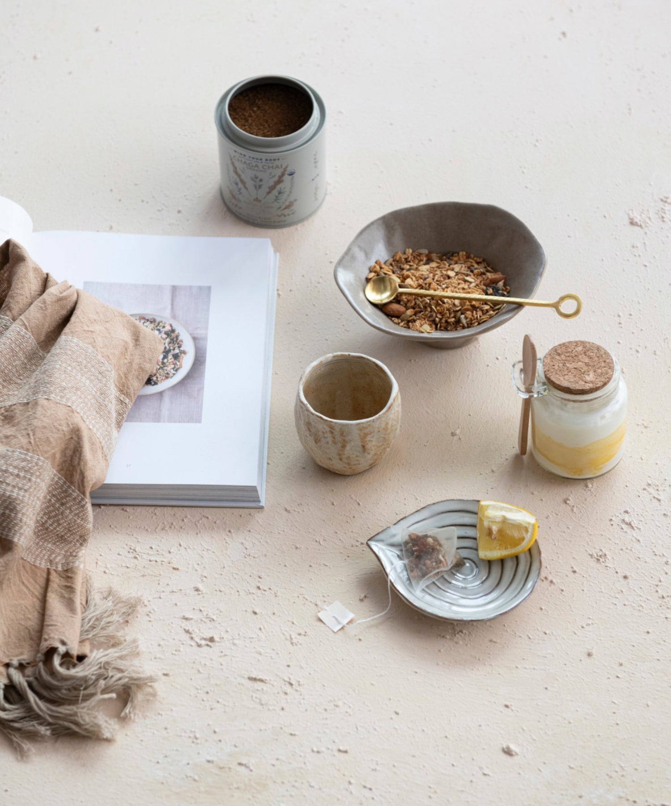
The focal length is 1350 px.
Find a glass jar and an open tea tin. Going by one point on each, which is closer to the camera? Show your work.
Glass jar: at (575, 416), depth ≈ 92.8 cm
Open tea tin: at (272, 163), depth ≈ 104.2 cm
Depths: 92.8 < 104.2
Answer: glass jar
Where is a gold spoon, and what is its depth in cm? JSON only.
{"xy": [391, 290], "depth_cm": 100.7}
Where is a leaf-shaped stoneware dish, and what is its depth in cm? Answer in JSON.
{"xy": [464, 581], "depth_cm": 91.5}
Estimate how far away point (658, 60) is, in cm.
121.5
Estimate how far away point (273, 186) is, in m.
1.063
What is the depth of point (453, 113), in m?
1.179
